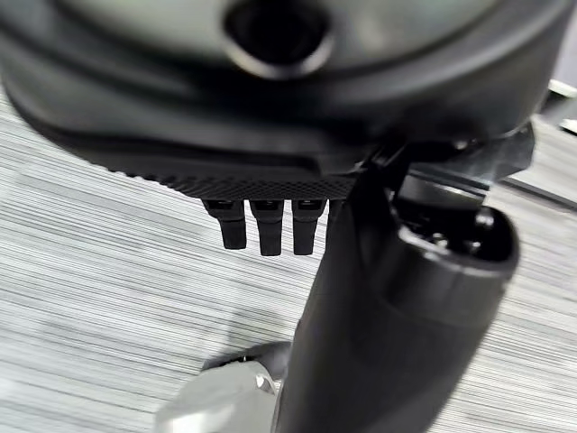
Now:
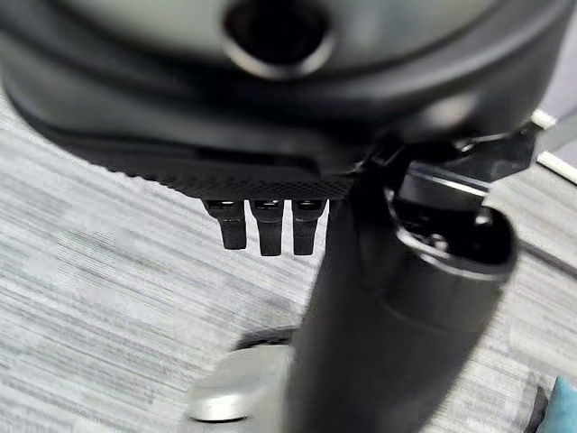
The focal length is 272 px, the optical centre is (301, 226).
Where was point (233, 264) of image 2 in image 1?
hidden
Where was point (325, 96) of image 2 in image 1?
on the gripper
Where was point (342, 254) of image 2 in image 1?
on the gripper
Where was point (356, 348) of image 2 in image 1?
on the gripper
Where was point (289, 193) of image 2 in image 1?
on the gripper
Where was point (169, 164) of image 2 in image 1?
on the gripper
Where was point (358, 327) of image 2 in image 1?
on the gripper
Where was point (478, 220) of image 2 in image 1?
on the gripper
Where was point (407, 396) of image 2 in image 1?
on the gripper
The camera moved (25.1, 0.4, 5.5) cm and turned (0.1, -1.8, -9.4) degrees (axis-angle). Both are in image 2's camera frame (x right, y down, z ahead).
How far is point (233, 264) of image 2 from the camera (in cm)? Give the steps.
In image 1: hidden, so can't triangulate
Depth ≈ 62.9 cm
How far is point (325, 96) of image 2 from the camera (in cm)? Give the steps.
In image 1: it moves with the camera, so can't triangulate
Depth ≈ 5.2 cm
